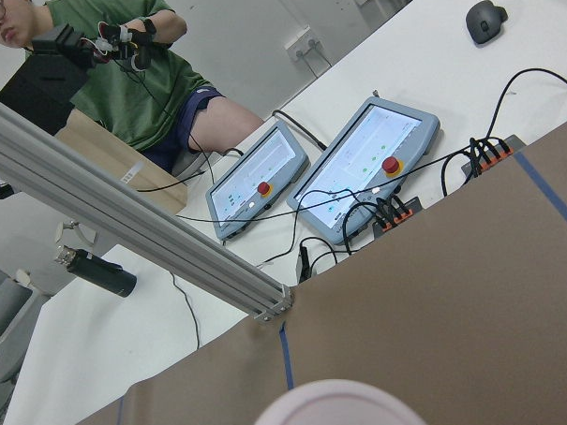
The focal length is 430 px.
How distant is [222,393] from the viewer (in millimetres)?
667

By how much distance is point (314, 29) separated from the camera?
2.309 meters

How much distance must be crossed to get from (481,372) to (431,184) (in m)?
0.370

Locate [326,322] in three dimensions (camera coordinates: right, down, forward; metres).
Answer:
(0.060, 0.154, 0.606)

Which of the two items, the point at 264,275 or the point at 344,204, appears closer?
the point at 264,275

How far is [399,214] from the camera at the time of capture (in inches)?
27.67

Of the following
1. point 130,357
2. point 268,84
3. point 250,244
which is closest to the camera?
point 250,244

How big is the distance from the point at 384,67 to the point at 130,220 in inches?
29.13

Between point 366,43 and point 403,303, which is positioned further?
point 366,43

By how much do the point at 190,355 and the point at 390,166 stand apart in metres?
0.483

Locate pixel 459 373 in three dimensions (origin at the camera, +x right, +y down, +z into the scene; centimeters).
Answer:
(18.7, 17.1, 45.6)

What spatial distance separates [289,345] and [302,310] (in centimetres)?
5.5

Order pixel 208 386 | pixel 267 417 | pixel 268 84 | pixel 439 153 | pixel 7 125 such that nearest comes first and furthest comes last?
1. pixel 267 417
2. pixel 7 125
3. pixel 208 386
4. pixel 439 153
5. pixel 268 84

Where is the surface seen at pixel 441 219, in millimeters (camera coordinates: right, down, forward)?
(209, 9, 568)

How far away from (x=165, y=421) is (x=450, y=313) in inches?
19.81

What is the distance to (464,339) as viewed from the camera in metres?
0.471

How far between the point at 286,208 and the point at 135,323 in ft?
1.761

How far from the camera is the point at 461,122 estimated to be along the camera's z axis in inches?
30.38

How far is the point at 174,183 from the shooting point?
1.336 metres

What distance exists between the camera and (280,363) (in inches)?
24.47

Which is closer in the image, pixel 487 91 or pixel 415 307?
pixel 415 307

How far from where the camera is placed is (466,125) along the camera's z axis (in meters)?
0.760

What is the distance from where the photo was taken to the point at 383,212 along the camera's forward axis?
2.306 ft
